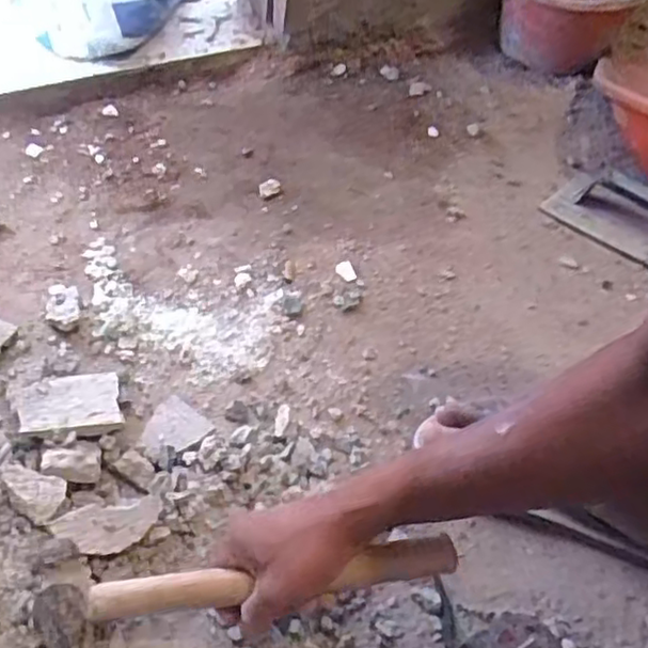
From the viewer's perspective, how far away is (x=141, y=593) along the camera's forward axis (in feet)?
1.657

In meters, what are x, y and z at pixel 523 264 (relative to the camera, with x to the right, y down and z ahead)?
(0.237, -0.072, 0.884)

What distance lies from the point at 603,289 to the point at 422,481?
48.6 centimetres

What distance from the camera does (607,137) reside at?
3.450 feet

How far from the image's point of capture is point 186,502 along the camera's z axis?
593mm

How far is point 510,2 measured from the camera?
1.094 m

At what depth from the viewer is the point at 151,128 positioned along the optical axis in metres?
0.954

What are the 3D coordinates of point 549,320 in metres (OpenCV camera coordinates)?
(0.249, -0.003, 0.827)

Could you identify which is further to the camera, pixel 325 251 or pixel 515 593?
pixel 325 251

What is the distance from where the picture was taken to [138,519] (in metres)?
0.569

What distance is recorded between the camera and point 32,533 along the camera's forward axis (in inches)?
20.95

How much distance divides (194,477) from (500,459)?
265 mm

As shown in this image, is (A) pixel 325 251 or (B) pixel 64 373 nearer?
(B) pixel 64 373

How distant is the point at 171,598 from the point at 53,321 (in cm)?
32.9

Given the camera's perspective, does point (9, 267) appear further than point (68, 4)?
No

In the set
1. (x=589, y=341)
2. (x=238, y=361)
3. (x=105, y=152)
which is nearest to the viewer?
(x=238, y=361)

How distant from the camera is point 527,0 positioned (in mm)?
1078

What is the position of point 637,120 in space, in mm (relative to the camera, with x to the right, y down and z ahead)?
(415, -272, 998)

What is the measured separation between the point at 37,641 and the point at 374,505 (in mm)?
267

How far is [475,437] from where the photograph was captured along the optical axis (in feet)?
1.586

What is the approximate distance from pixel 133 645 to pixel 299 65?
0.837 meters

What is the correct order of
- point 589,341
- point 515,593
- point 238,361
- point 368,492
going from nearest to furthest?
1. point 368,492
2. point 515,593
3. point 238,361
4. point 589,341

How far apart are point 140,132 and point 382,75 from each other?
39.3 cm
